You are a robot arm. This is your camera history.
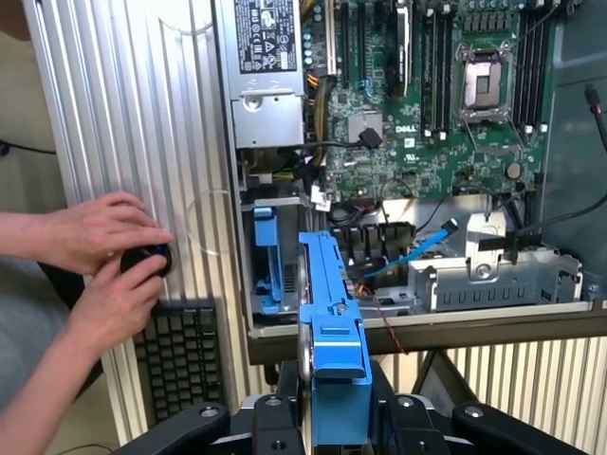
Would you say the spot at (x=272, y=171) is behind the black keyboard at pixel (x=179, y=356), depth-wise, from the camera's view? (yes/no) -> No
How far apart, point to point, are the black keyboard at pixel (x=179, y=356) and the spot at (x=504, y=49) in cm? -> 60.8 cm
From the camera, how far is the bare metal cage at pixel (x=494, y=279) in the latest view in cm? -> 46.3 cm
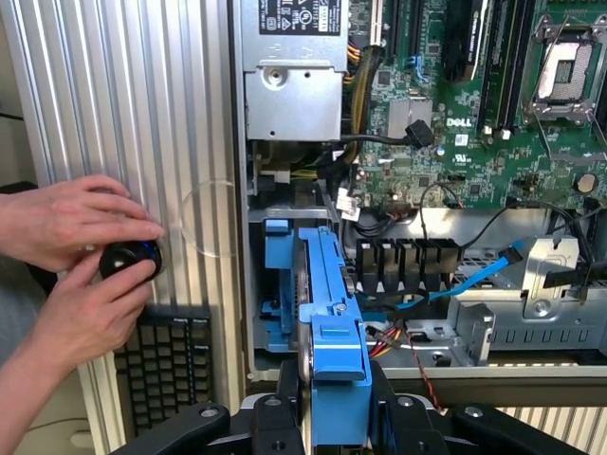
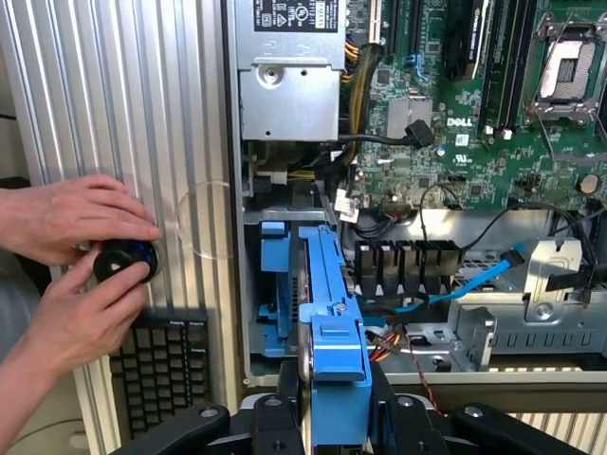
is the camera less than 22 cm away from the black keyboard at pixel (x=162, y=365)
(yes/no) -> No
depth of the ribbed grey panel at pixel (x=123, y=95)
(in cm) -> 39.6 cm
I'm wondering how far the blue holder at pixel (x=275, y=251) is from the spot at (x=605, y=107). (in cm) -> 37.7 cm
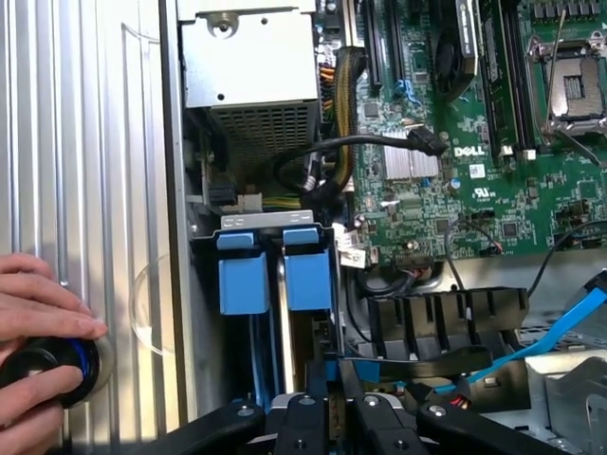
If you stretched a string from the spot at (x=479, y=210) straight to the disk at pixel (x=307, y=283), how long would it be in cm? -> 21.3 cm
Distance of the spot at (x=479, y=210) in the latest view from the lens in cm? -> 32.1 cm
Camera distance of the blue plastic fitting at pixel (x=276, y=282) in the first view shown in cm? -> 42.3 cm
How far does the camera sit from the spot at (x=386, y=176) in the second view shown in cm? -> 41.0 cm
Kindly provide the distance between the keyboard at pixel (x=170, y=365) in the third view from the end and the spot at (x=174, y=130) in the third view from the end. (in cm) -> 28.6 cm
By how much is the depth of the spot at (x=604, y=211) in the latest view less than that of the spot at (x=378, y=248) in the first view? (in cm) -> 13.0 cm
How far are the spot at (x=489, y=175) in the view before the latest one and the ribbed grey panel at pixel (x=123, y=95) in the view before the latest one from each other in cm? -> 40.5 cm
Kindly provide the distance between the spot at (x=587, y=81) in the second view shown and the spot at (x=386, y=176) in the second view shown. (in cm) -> 22.6 cm
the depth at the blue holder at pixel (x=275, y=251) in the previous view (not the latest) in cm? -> 27.9 cm
